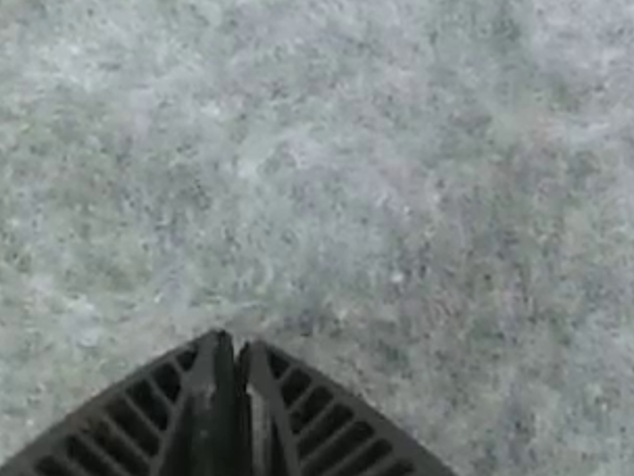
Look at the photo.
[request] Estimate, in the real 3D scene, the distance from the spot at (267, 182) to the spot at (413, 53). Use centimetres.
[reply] about 3.9 cm
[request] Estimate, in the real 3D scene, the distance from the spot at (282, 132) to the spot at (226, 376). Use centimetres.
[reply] about 5.4 cm
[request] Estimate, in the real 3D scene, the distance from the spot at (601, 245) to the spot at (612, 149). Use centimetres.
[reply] about 2.0 cm
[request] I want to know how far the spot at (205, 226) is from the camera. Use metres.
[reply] about 0.156 m
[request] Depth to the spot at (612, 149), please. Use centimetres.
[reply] about 18.2 cm
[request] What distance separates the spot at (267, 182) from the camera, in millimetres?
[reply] about 161 mm
